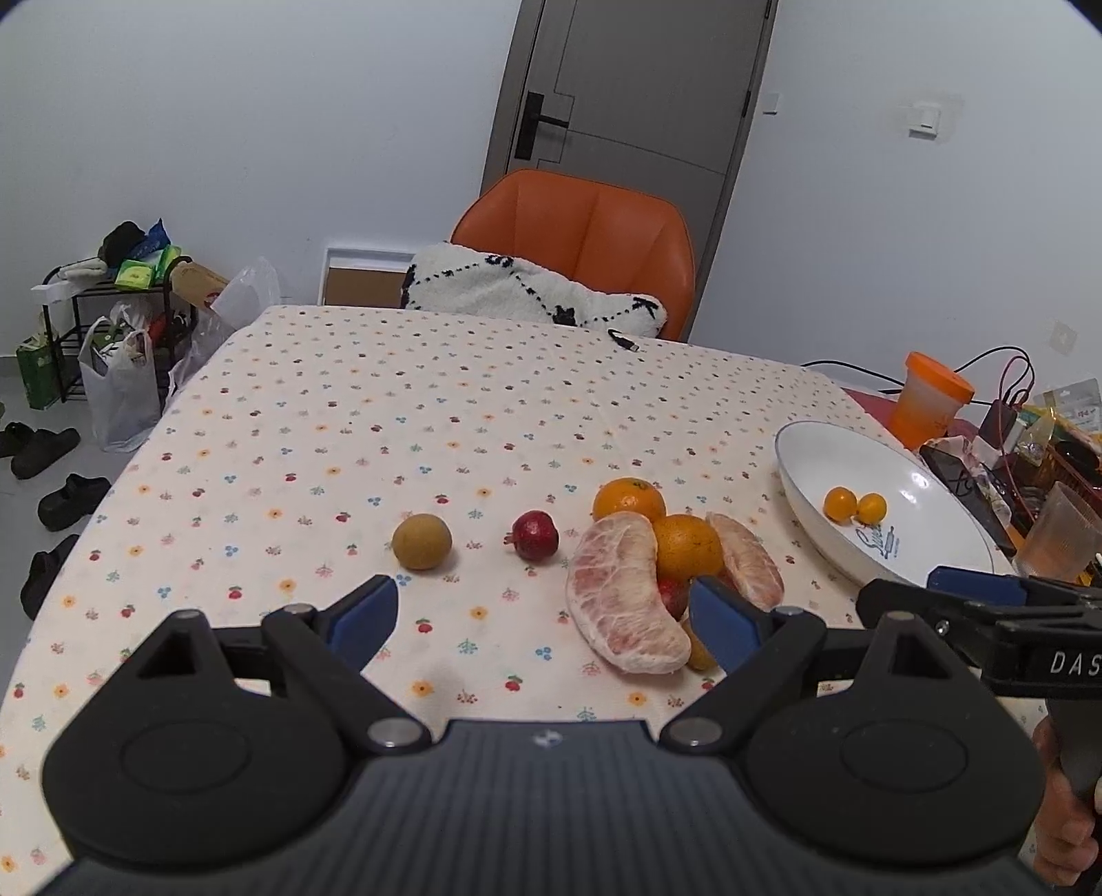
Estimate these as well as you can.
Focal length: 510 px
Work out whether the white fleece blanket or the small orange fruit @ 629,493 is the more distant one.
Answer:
The white fleece blanket.
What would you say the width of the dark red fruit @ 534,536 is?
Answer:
1.0 in.
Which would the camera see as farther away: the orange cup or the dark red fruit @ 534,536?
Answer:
The orange cup.
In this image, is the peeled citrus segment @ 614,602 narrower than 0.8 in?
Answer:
Nope.
